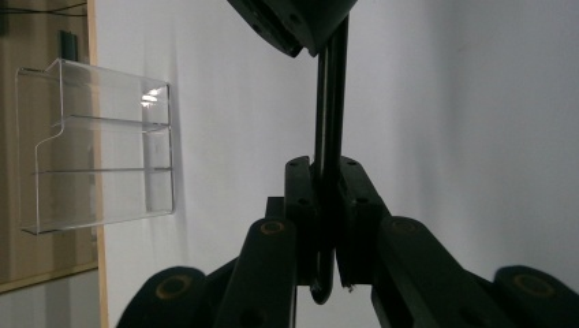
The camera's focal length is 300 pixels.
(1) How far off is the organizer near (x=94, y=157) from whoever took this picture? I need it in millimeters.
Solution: 228 millimeters.
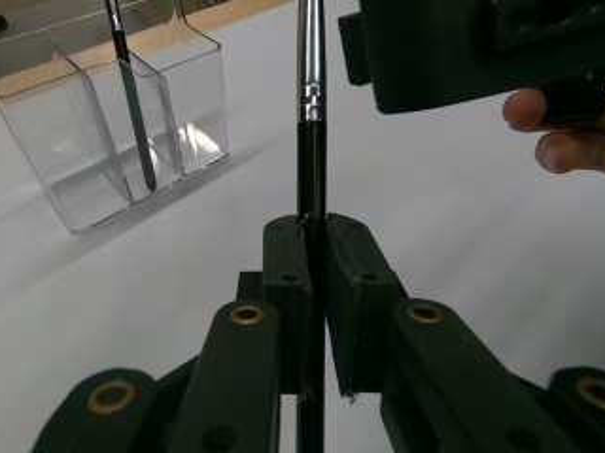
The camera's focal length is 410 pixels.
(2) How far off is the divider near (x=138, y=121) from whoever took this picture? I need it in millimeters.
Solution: 233 millimeters.
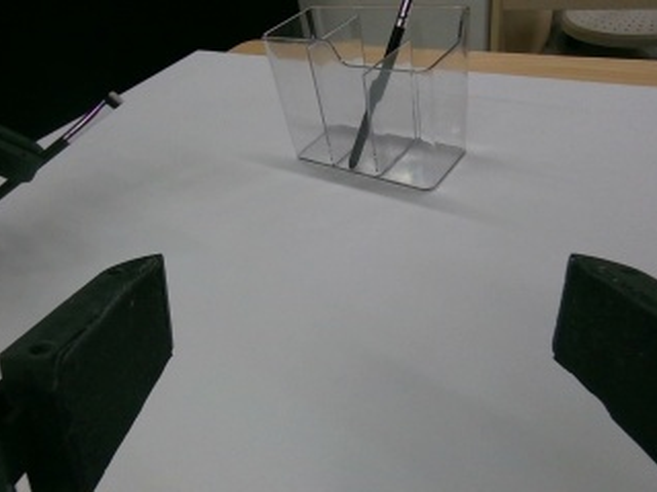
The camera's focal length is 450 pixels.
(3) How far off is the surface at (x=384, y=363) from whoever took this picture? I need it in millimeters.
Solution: 218 millimeters.
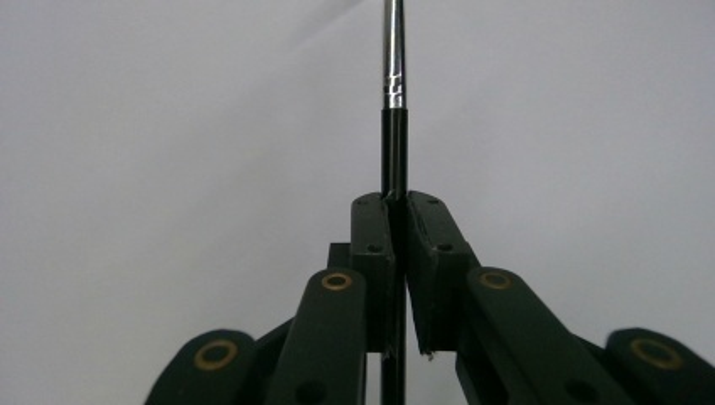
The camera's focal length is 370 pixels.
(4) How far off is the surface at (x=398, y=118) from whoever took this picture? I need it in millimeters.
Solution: 91 millimeters.
